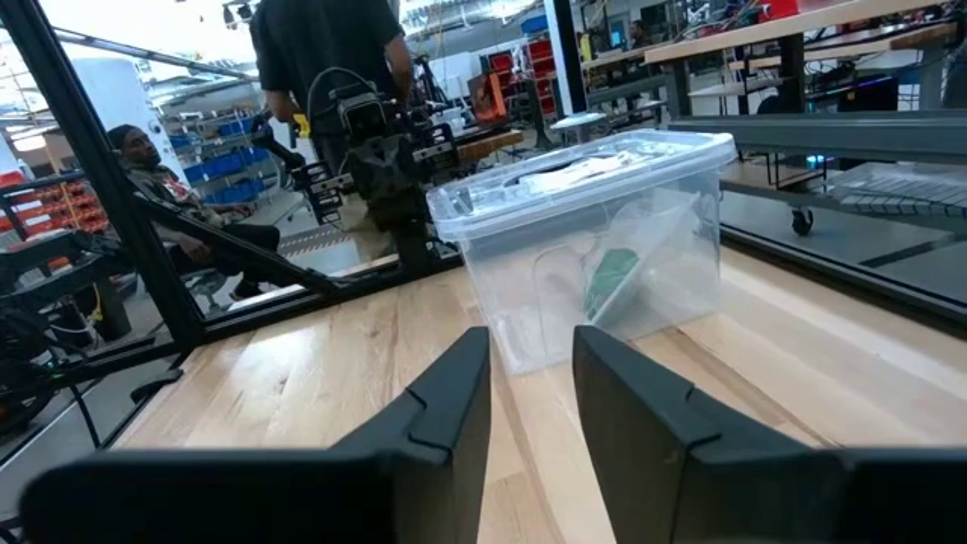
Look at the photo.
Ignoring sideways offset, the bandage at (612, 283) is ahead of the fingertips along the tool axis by 0.32 m.
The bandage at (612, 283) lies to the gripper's right.
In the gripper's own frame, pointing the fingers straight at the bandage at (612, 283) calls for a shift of 0.11 m to the right and 0.11 m down.
